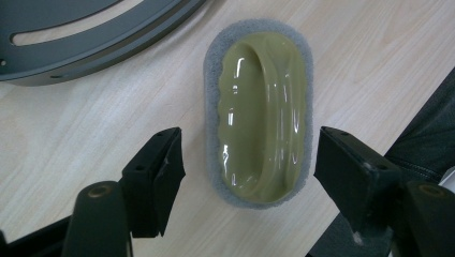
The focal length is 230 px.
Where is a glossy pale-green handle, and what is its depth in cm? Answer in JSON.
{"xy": [263, 77], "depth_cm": 14.3}
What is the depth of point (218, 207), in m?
0.192
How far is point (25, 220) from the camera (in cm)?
16.6
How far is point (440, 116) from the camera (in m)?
0.320
